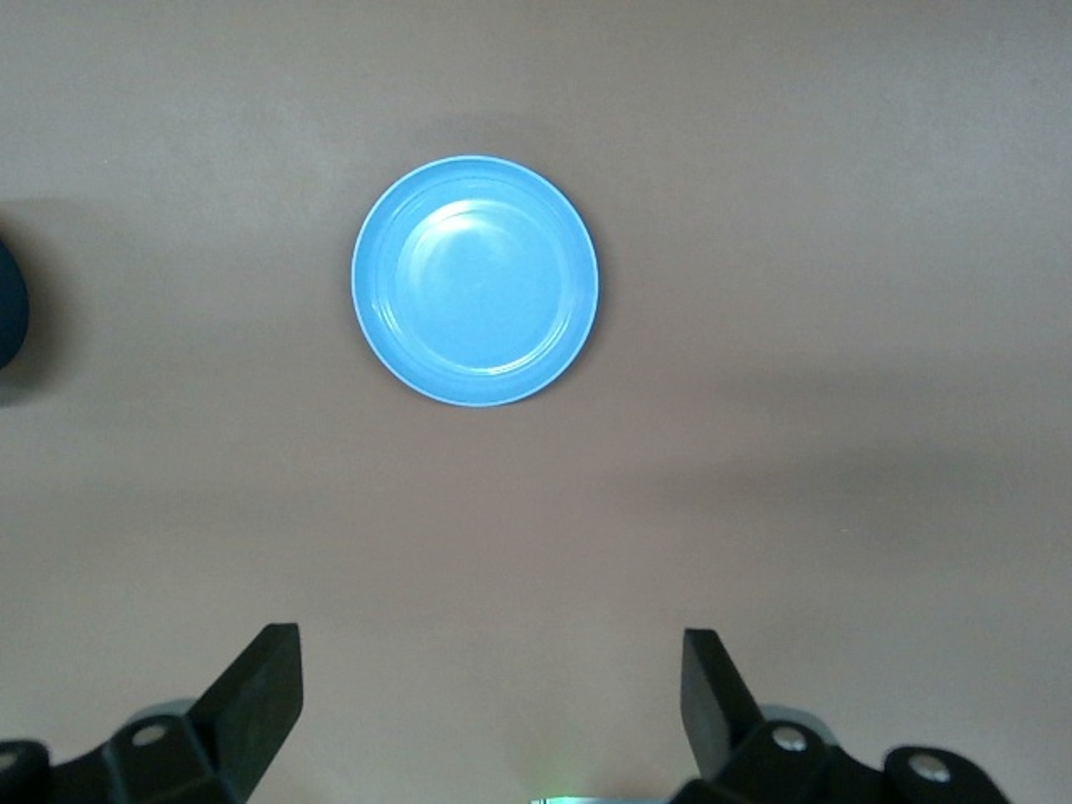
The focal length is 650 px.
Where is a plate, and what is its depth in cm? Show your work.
Pixel: (474, 258)
Edge pixels: (474, 156), (474, 406)
Size in the image = 406 - 156 = 250 px
Actual size ~ 19.9 cm
Depth = focal length * actual size / size in the image = 650 * 19.9 / 250 = 51.7 cm
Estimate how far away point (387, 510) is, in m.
0.597
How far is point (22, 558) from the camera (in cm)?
62.4
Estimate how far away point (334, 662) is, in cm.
63.9
